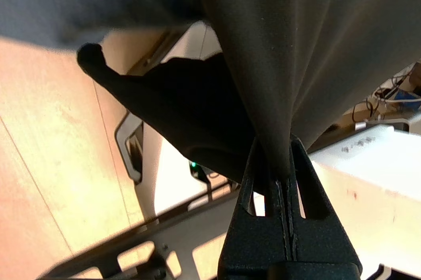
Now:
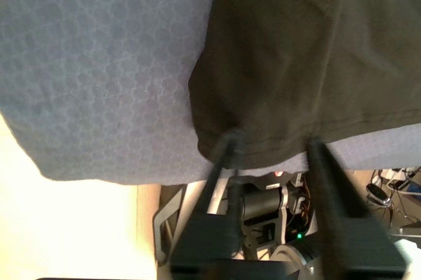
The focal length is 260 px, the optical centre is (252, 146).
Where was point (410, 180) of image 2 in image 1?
[397, 87]
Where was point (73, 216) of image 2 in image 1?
[38, 147]
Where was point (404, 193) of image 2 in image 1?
[391, 101]
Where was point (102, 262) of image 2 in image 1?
[84, 191]
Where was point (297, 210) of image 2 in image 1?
hidden
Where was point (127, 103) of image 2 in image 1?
out of view
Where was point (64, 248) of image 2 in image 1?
[38, 180]
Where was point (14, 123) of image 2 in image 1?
out of view
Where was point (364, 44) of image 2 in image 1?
out of view
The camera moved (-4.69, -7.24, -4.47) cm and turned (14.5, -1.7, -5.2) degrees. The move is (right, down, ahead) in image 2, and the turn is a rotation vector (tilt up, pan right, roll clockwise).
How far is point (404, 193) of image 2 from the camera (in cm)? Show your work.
Same point in image 1: (391, 101)
Lens distortion: small
Without the rotation = (391, 101) rotated by (-14.5, 1.7, 5.2) degrees = (401, 180)
Parallax in y = 180 - 193 = -13 px
Pixels from centre = 180 - 146 = 34 px
Depth = (focal length * move down - pixels from centre * move ahead) / parallax = (260 * (-7.24) - 34 * (-4.47)) / (-13) = (-1882.4 - (-151.98)) / (-13) = -1730.42 / (-13) = 133.1 cm
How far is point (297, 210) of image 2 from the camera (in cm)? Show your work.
Same point in image 1: hidden, so can't triangulate
Depth by eye ~ 75.4 cm
